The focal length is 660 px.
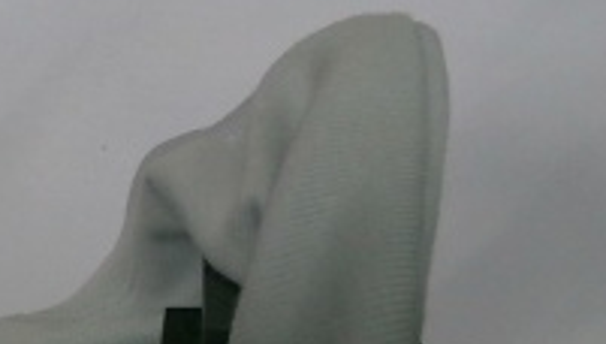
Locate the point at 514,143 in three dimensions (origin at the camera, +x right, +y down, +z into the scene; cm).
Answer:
(10.1, -1.3, 33.9)

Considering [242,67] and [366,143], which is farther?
[242,67]

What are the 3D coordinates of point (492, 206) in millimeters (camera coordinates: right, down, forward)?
(89, 18, 329)

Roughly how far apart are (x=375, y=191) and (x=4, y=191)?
0.870ft

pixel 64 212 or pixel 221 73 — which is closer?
pixel 64 212

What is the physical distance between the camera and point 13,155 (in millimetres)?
306

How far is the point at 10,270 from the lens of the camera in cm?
29.2

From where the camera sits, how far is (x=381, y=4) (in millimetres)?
350

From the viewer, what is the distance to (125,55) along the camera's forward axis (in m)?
0.326

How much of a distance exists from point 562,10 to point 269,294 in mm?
323

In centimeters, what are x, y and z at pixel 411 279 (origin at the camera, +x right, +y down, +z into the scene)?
(1.3, 1.3, 8.3)

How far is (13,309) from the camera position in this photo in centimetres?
28.8

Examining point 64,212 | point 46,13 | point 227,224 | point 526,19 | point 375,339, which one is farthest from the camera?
point 526,19

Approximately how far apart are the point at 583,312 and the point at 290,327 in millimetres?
279

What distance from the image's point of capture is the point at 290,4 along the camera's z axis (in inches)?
13.56

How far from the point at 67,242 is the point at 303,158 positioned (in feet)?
0.792

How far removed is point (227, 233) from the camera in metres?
0.116

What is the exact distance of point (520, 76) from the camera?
349 mm

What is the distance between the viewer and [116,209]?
0.306 metres

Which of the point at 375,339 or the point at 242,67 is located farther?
the point at 242,67

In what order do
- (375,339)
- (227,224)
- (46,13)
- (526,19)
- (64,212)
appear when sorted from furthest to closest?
(526,19) → (46,13) → (64,212) → (227,224) → (375,339)
